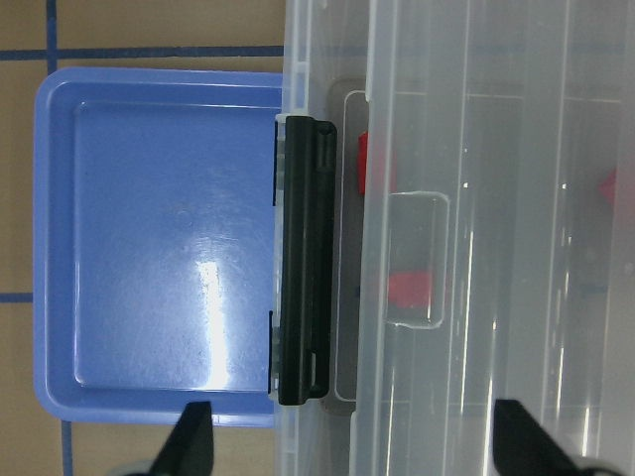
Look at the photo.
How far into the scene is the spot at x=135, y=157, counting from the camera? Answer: 44.7 cm
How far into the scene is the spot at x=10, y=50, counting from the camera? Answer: 44.5 cm
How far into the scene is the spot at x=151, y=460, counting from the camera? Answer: 45.9 cm
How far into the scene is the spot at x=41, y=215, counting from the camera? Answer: 42.6 cm
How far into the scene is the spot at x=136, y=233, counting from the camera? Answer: 45.0 cm
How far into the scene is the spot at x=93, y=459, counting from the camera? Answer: 46.3 cm
